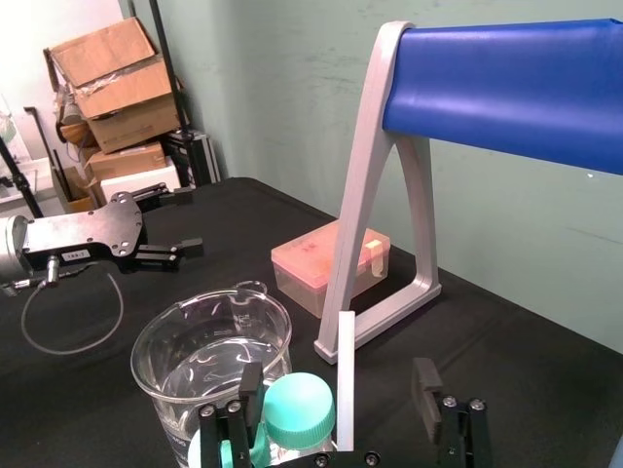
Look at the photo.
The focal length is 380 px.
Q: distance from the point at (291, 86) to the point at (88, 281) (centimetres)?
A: 76 centimetres
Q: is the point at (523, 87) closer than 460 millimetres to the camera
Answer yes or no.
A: yes
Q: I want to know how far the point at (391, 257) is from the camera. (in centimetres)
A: 50 centimetres
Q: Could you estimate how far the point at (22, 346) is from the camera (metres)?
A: 0.41 metres
